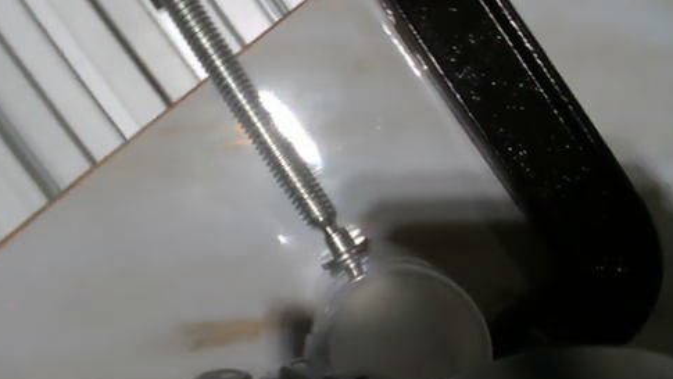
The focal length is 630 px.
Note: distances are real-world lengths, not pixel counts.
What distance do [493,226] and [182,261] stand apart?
15.1 centimetres

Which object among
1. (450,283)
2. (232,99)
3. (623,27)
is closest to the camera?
(450,283)

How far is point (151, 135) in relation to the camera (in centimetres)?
30.1

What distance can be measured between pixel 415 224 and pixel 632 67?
0.13 metres

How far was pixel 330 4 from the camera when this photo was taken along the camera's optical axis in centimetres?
30.1

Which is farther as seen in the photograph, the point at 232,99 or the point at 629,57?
the point at 629,57

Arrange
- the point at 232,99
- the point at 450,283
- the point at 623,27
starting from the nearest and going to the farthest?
the point at 450,283 < the point at 232,99 < the point at 623,27

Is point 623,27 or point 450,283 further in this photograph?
point 623,27

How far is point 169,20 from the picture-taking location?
303 mm

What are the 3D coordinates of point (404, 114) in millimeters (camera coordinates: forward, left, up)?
(302, -33, 36)

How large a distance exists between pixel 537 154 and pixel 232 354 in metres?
0.17

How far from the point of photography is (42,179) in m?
0.30

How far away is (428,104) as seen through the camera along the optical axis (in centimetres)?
30.3

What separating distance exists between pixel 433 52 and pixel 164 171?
0.455ft

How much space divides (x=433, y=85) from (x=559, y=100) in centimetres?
5.7

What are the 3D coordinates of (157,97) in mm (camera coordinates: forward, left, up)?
(303, 87, 44)

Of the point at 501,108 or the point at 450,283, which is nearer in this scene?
the point at 450,283

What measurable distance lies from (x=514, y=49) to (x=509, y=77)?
13 millimetres

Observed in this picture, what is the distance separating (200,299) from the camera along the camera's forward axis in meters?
0.30

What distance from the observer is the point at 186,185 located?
0.30m

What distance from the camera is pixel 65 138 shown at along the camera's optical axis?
0.30 m

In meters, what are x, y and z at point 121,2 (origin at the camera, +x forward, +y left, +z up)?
(0.302, 0.104, 0.090)

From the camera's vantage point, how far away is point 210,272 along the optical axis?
30.2 cm
